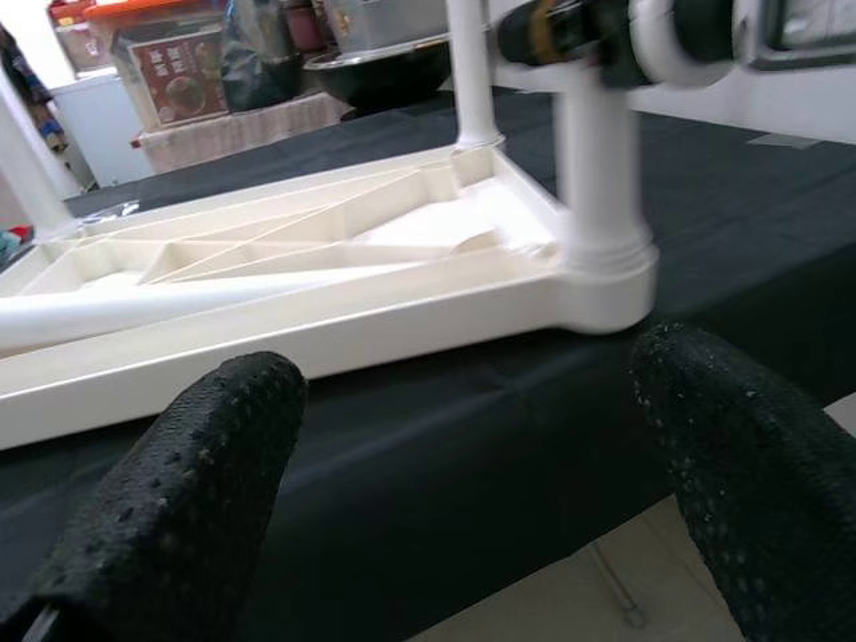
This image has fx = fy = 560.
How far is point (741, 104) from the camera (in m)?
0.550
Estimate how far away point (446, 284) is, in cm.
30.5
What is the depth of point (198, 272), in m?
0.380
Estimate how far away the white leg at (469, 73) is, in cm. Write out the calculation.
Physical span ≈ 3.4 cm
Opposite edges: (454, 75), (490, 72)
Span in the image = √((490 - 454)² + (75 - 72)²) = 36 px
Distance from the camera = focal length × physical span / span in the image = 560 × 3.4 / 36 = 52.9 cm
